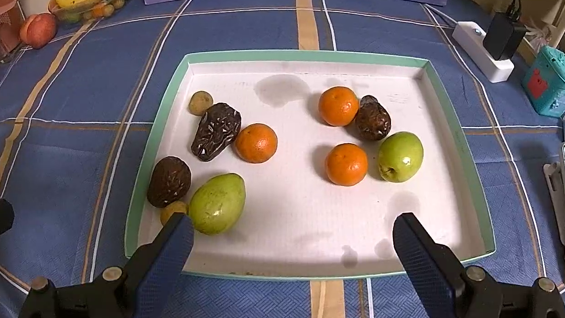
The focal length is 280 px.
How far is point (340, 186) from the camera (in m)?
0.238
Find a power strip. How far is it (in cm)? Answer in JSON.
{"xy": [473, 42], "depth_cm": 34.9}
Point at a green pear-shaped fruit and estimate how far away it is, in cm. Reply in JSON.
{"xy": [218, 204], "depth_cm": 19.2}
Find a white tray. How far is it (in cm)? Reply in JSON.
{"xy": [306, 55], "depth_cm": 30.6}
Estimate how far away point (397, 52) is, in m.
0.344
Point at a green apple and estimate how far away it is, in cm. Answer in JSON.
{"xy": [401, 157], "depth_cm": 21.5}
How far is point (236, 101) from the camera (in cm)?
29.5
